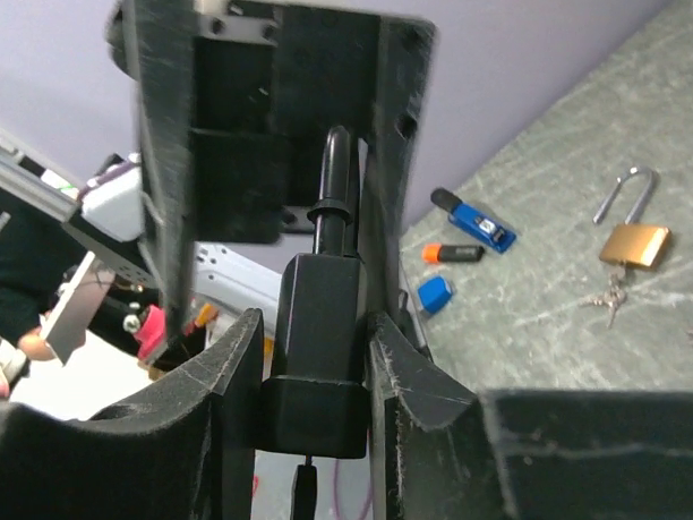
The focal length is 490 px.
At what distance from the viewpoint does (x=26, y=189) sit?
2.429 ft

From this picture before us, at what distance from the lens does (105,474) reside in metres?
0.048

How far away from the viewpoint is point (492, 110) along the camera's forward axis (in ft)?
2.537

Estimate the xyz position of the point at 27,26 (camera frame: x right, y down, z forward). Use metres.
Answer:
(-0.452, -0.330, 0.680)

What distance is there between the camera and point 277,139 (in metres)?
0.201

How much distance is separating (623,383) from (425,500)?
0.472 metres

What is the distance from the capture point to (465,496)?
0.160 ft

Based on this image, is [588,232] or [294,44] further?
[588,232]

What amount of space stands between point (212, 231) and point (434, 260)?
0.566m

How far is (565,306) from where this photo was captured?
0.547m

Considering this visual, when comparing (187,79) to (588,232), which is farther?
(588,232)

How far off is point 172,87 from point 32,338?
1.490 m

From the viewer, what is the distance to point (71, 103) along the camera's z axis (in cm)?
74.7

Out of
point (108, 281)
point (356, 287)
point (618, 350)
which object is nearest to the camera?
point (356, 287)

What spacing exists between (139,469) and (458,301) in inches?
25.48

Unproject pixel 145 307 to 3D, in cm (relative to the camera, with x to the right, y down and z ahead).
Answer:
(-63.3, 14.9, 153.2)

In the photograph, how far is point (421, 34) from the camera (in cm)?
18.5

